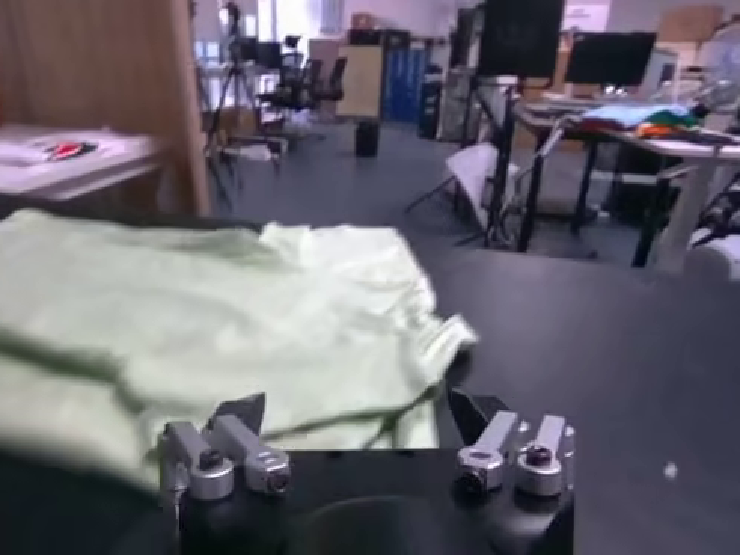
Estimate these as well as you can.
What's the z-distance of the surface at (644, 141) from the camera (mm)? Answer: 1418 mm.
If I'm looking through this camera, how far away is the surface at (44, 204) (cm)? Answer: 65.9 cm.
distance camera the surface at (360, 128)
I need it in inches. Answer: 208.2 in.
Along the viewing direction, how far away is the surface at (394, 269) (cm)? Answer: 50.8 cm.
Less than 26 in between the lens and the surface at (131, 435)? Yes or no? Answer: Yes.
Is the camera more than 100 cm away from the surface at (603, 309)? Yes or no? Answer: No.
